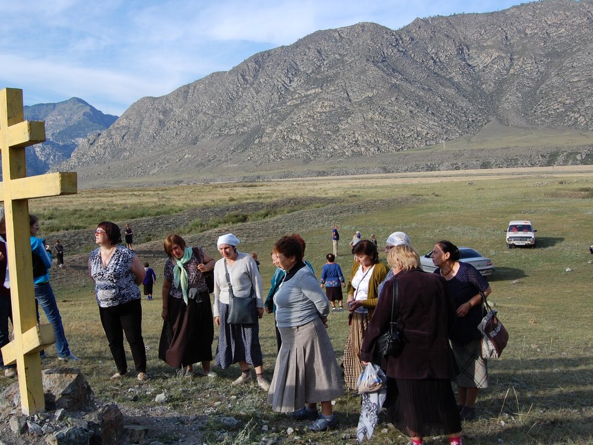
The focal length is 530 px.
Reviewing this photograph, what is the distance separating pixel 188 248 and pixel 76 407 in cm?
223

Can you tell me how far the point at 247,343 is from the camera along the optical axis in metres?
6.07

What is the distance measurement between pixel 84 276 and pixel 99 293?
713 inches

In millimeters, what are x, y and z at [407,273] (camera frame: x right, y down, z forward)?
(877, 405, 4270)

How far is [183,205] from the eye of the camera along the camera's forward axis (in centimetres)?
4845

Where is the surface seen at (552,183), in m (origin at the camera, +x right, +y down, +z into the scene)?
(28.38, -4.34, 60.07)

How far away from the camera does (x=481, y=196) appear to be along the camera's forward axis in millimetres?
46985

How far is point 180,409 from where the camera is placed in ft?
17.1

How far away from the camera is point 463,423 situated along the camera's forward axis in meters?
5.04

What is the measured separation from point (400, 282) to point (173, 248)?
3.05 metres

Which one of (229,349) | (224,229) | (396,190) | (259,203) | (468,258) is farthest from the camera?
(396,190)

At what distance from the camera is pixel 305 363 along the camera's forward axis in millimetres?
4861

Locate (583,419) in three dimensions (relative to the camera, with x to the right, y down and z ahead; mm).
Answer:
(2691, 1852, 5107)

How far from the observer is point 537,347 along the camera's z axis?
842 cm

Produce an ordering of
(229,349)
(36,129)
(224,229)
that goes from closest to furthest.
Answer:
(36,129) → (229,349) → (224,229)

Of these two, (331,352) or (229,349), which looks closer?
(331,352)

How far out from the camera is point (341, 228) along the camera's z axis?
32590mm

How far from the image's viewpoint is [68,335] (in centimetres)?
880

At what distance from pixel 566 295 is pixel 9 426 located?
1645cm

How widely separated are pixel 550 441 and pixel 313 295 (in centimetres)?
235

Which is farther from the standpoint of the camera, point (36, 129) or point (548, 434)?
point (548, 434)

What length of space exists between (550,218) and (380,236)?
11423 mm

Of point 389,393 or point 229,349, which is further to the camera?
point 229,349
